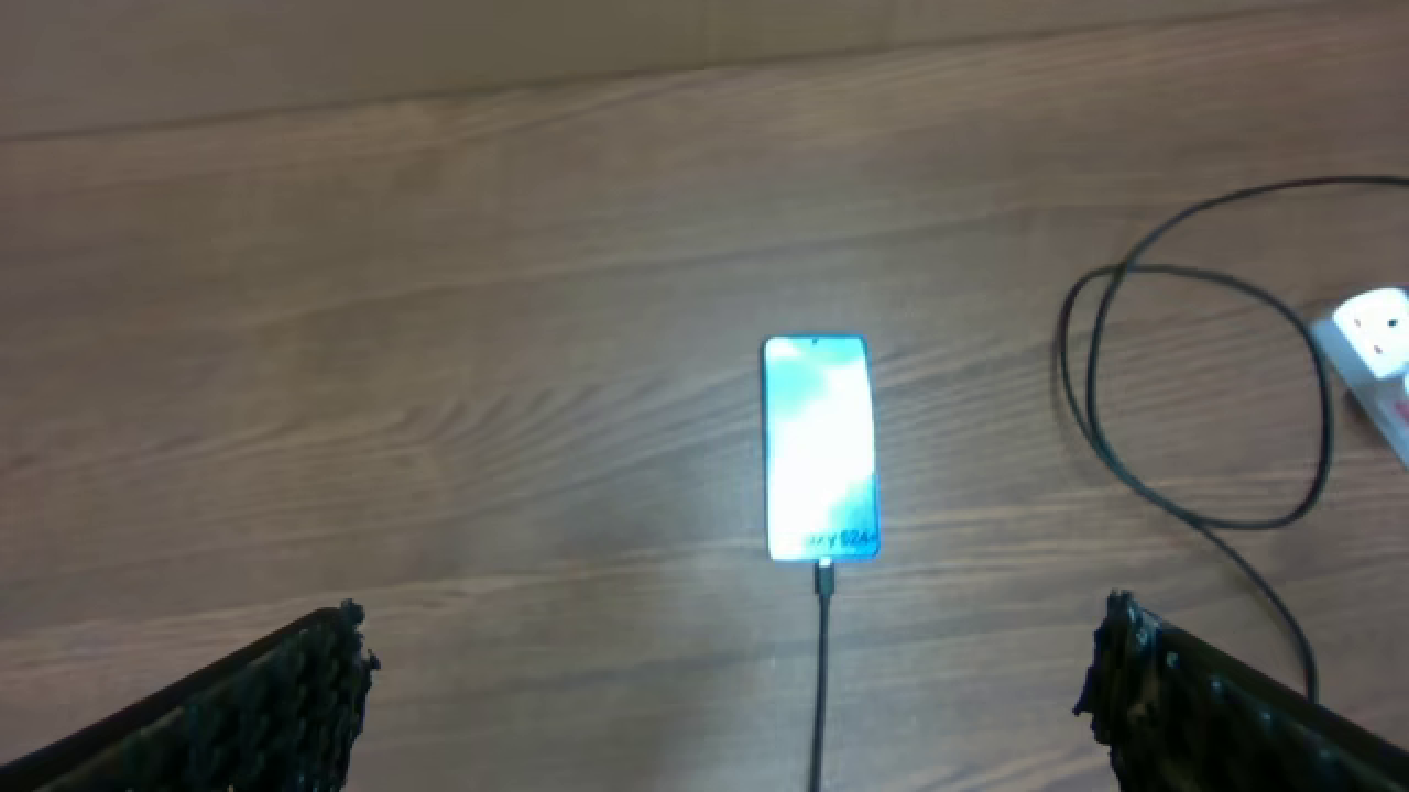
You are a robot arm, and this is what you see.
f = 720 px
Planning a pinch grasp on the phone: how wide is it? Tell me briefly.

Roughly 7.4 cm.

Say the depth of the phone. Tell me briefly.

I'd estimate 50.4 cm.

